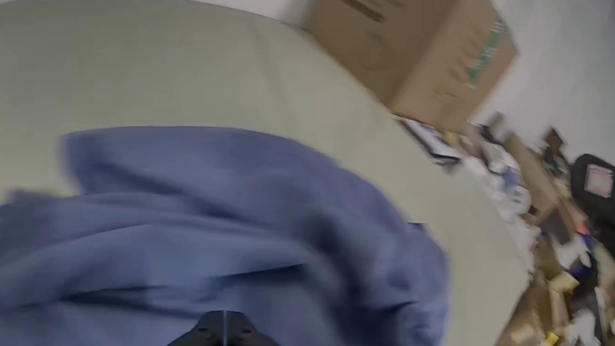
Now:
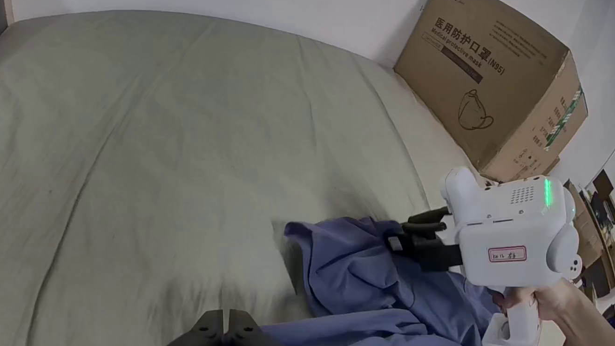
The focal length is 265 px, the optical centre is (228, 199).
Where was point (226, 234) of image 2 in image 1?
[41, 137]
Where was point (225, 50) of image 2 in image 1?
[108, 15]
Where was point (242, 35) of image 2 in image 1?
[133, 3]
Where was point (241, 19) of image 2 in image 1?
out of view
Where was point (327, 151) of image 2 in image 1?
[170, 76]
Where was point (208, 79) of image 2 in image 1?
[78, 37]
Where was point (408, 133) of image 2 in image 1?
[287, 67]
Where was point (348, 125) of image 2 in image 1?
[208, 59]
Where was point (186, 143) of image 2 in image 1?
[36, 82]
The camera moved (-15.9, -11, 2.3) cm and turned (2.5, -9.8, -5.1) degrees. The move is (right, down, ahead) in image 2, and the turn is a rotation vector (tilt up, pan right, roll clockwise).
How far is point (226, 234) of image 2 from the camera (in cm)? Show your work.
Same point in image 1: (41, 137)
Lens distortion: too large to triangulate
Depth by eye ~ 26.2 cm
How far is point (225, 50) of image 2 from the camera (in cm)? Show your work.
Same point in image 1: (108, 15)
Lens distortion: too large to triangulate
Depth by eye ~ 55.0 cm
